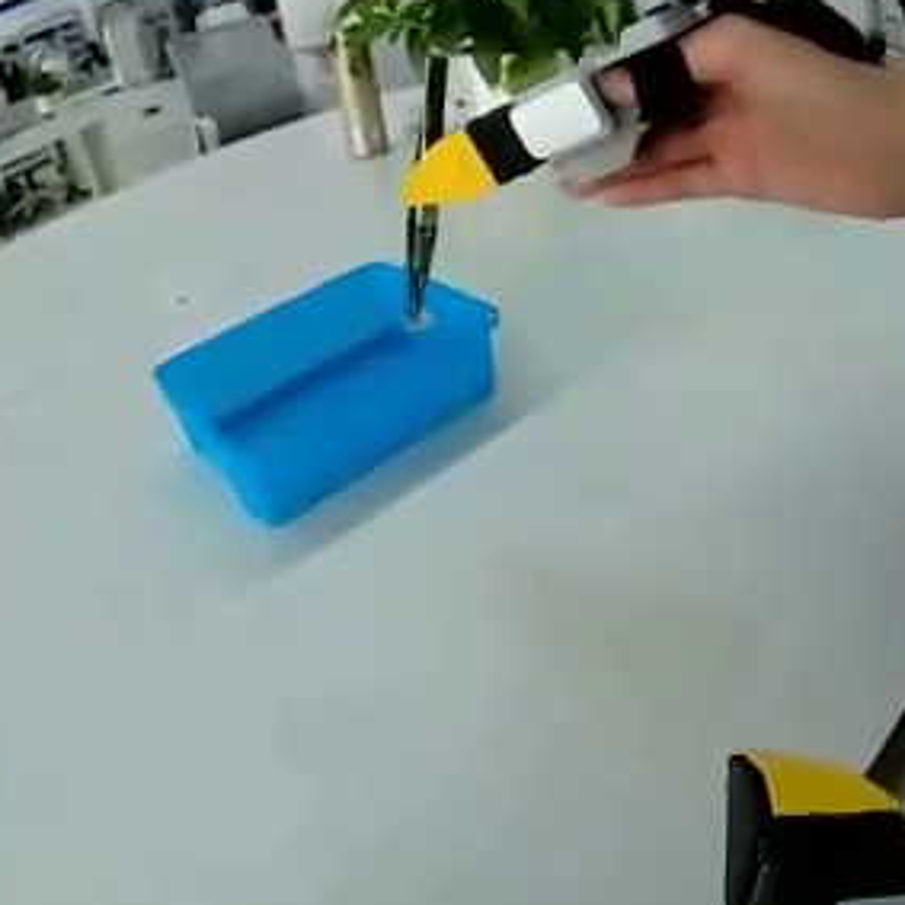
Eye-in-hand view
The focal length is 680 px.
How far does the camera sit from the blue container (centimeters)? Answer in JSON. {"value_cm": 44.2}
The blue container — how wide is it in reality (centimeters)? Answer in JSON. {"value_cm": 17.7}
